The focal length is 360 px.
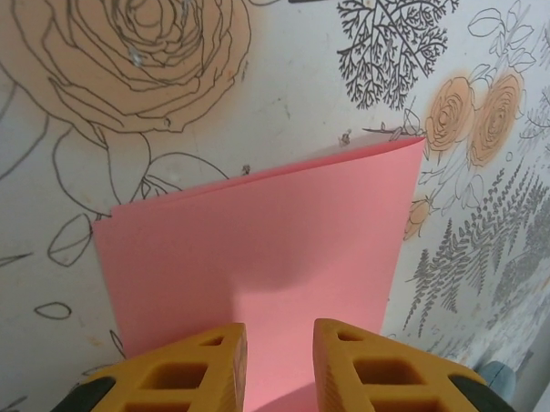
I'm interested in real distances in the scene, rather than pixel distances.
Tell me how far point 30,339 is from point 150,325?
2.3 centimetres

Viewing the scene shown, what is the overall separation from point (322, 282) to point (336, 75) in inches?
2.44

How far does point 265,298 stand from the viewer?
0.325 ft

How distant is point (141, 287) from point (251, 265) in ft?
0.09

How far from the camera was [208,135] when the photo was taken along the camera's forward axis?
71 millimetres

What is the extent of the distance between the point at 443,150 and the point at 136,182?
111 millimetres

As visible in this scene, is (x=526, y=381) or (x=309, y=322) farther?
(x=526, y=381)

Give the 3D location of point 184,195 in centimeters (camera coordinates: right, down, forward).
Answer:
(-1.8, -0.2, 7.3)

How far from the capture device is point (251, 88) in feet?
0.24

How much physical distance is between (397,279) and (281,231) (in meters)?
0.08

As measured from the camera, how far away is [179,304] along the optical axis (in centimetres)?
8.2

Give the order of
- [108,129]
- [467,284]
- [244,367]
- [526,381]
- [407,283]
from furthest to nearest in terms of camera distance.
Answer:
[526,381], [467,284], [407,283], [244,367], [108,129]

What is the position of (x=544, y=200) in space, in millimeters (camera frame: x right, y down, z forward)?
(190, -4, 252)

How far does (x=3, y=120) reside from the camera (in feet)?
0.16

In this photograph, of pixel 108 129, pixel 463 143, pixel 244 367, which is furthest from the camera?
pixel 463 143

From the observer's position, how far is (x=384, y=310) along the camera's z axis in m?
0.15

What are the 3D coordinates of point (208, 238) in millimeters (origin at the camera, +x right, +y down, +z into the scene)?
(-15, 7, 80)

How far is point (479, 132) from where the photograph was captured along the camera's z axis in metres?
0.14

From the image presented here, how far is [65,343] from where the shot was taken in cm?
6.9

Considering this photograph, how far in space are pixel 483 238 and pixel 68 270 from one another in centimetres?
20.8

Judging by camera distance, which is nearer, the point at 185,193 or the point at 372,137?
the point at 185,193

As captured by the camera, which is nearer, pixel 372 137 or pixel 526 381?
pixel 372 137

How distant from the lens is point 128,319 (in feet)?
0.25
